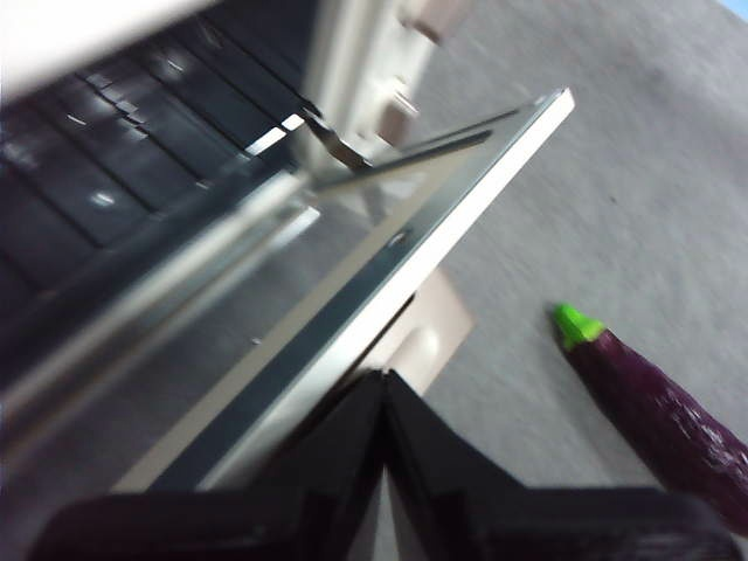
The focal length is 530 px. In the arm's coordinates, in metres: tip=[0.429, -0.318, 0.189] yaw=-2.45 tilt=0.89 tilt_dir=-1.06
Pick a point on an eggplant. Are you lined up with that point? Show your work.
Eggplant: pixel (692, 452)
Where the gripper would land if lowered straight down: (315, 501)
Error right in the image ~ 0.207 m
Error up in the image ~ 0.027 m
Image right, in the arm's axes = (cos(yaw), sin(yaw)) = (cos(-2.45), sin(-2.45)) = (-0.770, -0.638)
Image up, in the arm's axes = (-sin(yaw), cos(yaw)) = (0.638, -0.770)
Move = error right * image right + error up * image up = 0.207 * (-0.770, -0.638) + 0.027 * (0.638, -0.770) = (-0.142, -0.153) m
Target = tip + move = (0.429, -0.318) + (-0.142, -0.153) = (0.287, -0.471) m
Length of the move = sqrt((-0.142)**2 + (-0.153)**2) = 0.209 m
Lined up (within 0.02 m)? 0.209 >= 0.02, so no
